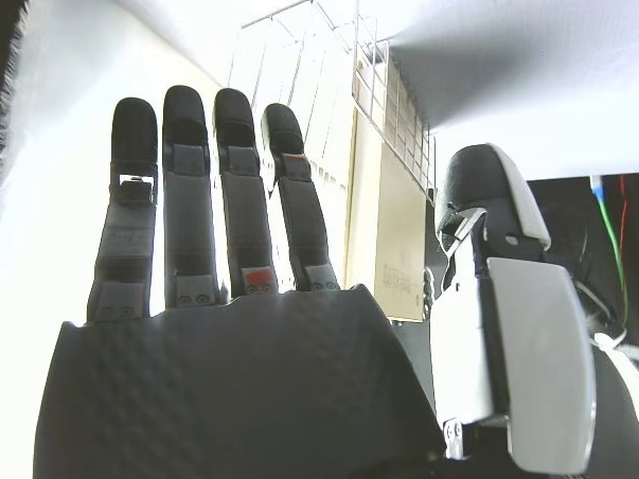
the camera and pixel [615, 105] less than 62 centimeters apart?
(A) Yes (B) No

(A) Yes

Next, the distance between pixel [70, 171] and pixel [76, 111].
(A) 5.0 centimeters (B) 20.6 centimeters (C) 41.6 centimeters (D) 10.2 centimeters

(A) 5.0 centimeters

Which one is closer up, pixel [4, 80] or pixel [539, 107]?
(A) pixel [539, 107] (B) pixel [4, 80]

(B) pixel [4, 80]

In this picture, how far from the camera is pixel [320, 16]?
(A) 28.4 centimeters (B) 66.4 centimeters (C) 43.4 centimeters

(A) 28.4 centimeters

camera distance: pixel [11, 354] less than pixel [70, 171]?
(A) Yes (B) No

(A) Yes

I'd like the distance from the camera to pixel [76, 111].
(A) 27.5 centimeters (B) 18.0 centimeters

(A) 27.5 centimeters

